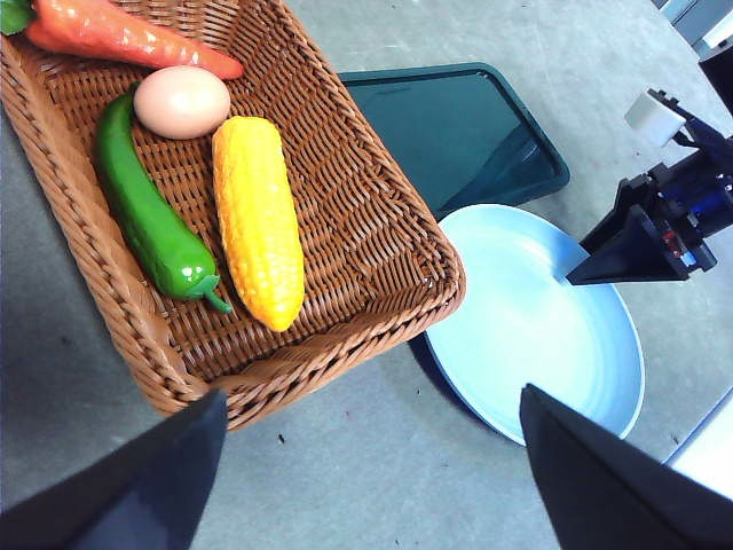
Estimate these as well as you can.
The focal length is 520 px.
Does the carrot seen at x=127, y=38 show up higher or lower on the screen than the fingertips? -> higher
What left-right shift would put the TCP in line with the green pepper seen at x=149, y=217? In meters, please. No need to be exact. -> 0.12 meters left
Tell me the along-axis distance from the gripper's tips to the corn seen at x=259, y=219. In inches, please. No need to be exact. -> 7 inches
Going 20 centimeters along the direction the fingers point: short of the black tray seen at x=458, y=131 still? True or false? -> true
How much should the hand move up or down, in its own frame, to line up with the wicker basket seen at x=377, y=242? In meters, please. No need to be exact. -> 0.03 meters down
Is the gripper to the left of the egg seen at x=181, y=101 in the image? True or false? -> false
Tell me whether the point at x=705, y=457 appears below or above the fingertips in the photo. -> below
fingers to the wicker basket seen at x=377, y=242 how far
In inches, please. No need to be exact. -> 9 inches
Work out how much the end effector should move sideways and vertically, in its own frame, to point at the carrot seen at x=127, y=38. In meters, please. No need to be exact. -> 0.15 meters left, 0.09 meters up
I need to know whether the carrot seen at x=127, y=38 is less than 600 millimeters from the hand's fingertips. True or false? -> true
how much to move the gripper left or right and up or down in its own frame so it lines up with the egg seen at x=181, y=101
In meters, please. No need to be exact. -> 0.12 meters left, 0.06 meters up
